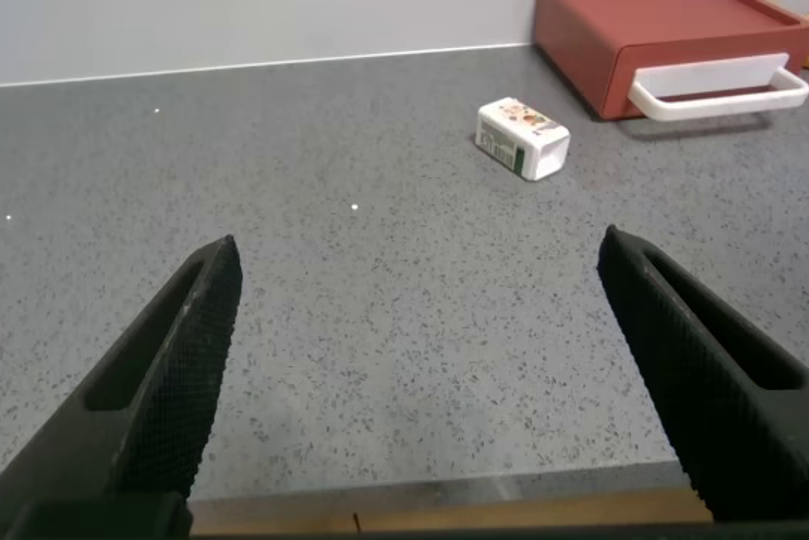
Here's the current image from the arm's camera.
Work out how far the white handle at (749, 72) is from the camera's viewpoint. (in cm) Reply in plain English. From where the picture was taken, the white handle at (749, 72) is about 46.3 centimeters away.
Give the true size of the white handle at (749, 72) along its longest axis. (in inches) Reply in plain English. Measured along its longest side, the white handle at (749, 72) is about 6.0 inches.
